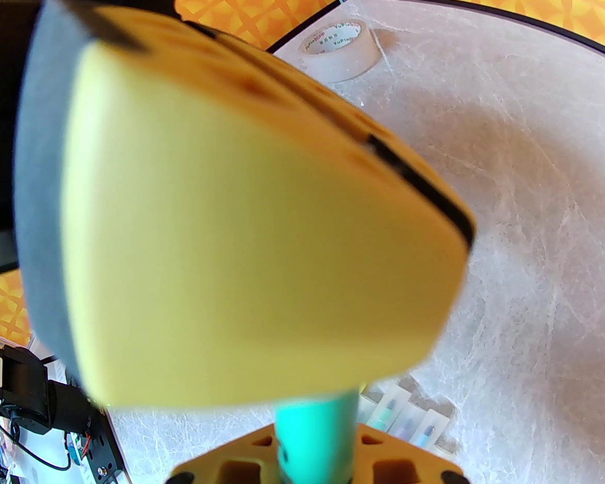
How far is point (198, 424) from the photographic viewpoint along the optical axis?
0.858 ft

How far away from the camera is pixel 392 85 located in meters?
0.345

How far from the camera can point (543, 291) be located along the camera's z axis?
0.613 feet

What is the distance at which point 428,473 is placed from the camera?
0.059m

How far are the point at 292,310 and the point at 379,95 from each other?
0.369 metres

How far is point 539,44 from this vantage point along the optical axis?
278 millimetres

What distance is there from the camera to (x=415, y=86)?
328 millimetres

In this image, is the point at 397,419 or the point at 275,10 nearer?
the point at 397,419

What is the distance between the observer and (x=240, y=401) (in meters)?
0.030

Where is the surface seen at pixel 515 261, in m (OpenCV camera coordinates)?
(0.147, 0.012, 0.206)

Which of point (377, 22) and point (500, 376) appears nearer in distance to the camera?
point (500, 376)

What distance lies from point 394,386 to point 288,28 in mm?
612

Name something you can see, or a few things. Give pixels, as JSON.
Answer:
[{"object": "teal pen", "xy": [317, 425]}]

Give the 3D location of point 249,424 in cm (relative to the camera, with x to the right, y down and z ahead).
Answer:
(-4.1, 14.2, 24.2)

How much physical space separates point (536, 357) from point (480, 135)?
0.190 m

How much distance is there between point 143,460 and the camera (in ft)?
0.879

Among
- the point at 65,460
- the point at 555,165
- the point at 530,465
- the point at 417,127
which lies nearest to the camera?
the point at 530,465

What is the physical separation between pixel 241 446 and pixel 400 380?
6.48 inches
